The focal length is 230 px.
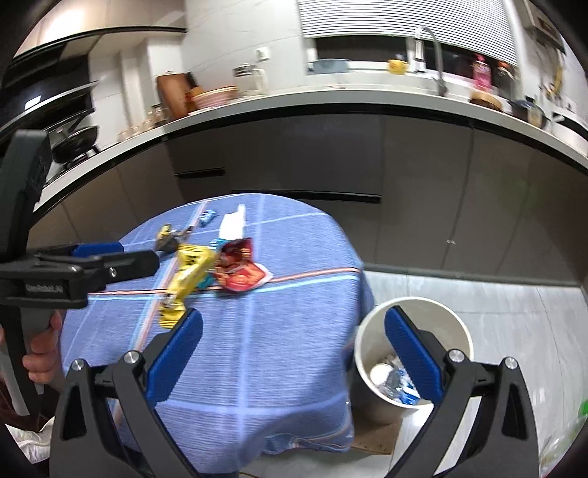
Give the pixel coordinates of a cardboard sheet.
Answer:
(375, 437)

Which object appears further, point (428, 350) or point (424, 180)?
point (424, 180)

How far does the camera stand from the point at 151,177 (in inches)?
36.32

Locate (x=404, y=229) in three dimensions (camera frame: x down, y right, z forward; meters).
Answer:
(-0.062, 0.453, 0.855)

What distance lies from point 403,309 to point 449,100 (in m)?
0.674

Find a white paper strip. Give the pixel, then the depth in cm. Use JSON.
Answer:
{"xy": [231, 224], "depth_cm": 40.2}

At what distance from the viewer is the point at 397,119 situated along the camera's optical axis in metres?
0.610

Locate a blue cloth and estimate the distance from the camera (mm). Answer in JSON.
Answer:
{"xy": [265, 349], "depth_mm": 210}

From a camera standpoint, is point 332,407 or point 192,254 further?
point 192,254

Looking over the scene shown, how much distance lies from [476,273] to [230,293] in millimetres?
1123

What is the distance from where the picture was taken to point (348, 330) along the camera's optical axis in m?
0.225

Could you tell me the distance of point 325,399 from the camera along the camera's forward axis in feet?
0.602

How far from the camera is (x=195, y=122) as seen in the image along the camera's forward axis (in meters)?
0.834

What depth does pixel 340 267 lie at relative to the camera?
0.961ft

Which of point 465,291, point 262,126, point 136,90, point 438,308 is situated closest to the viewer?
point 438,308

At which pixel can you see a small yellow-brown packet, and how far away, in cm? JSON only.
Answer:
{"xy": [167, 236], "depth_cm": 35.7}

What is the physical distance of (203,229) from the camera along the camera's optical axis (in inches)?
16.82

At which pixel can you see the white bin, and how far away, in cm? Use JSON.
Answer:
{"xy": [438, 323], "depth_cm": 32.4}

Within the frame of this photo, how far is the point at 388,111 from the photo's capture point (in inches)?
23.89

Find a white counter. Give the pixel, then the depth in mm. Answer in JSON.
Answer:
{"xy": [331, 97], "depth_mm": 634}

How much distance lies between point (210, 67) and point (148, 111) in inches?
20.89

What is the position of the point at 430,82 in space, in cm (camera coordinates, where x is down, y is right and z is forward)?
(-90.1, 75.4, 84.0)

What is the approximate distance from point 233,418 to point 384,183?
82.2cm
